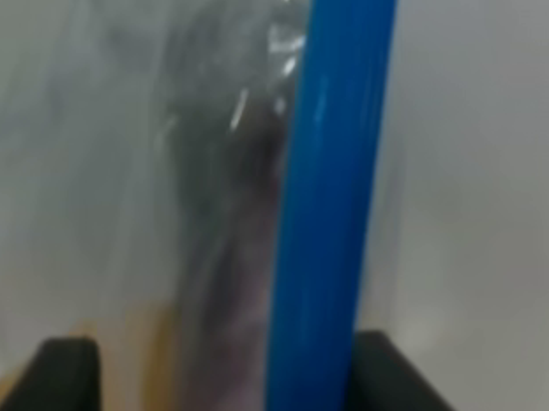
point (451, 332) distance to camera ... 24.9 centimetres.
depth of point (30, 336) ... 29.6 centimetres.
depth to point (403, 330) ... 25.4 centimetres.
